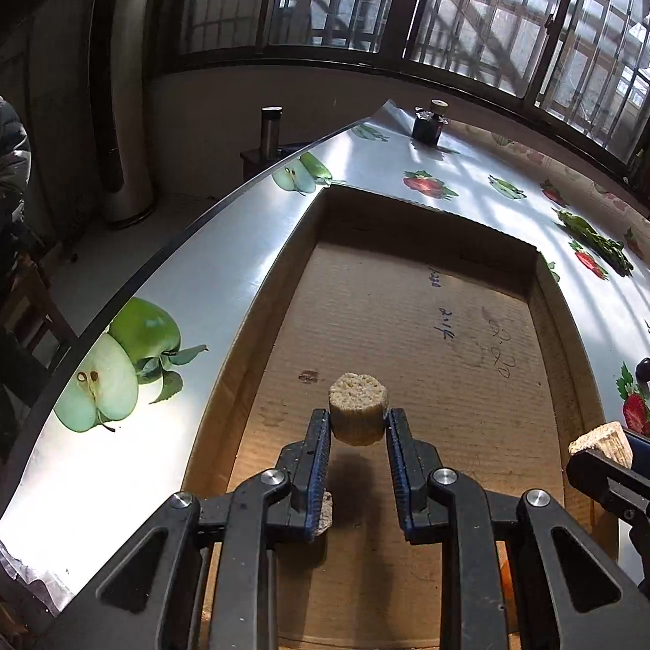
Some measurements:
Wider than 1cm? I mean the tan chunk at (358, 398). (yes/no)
Yes
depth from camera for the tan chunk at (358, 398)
11.7cm
